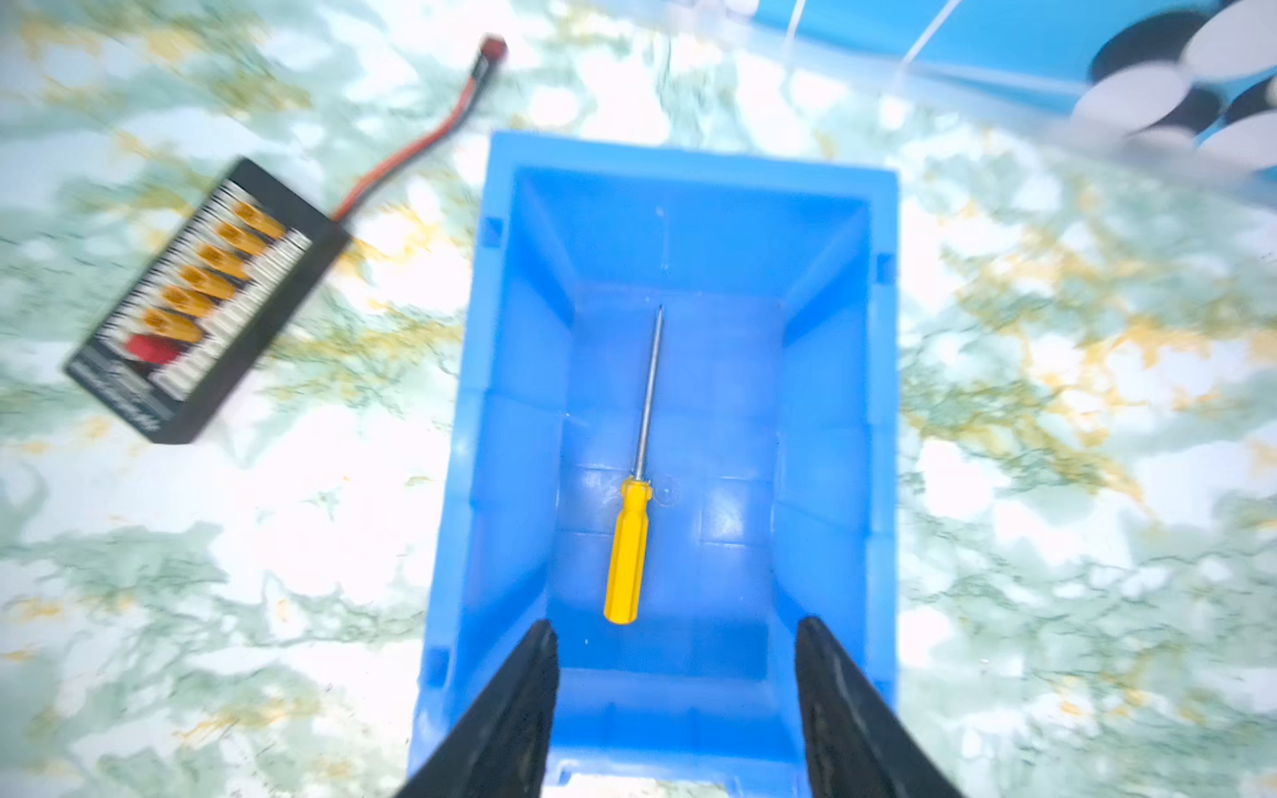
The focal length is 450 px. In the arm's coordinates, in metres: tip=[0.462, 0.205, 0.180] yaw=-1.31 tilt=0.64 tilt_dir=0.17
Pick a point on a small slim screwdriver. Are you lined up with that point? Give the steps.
Small slim screwdriver: at (632, 525)
Spot straight below the gripper: (632, 548)
Offset right in the picture ≈ 0.000 m
Offset up in the picture ≈ 0.011 m
Picture right, in the arm's axes = (cos(yaw), sin(yaw)) = (cos(-1.31), sin(-1.31)) = (0.258, -0.966)
Picture up, in the arm's axes = (-sin(yaw), cos(yaw)) = (0.966, 0.258)
Move = offset right × picture right + offset up × picture up = 0.000 × (0.258, -0.966) + 0.011 × (0.966, 0.258) = (0.011, 0.003) m
Target = tip + move = (0.462, 0.205) + (0.011, 0.003) = (0.473, 0.208) m
Distance to move = √(0.011² + 0.003²) = 0.011 m
Lined up (within 0.02 m)? 0.011 < 0.02, so yes
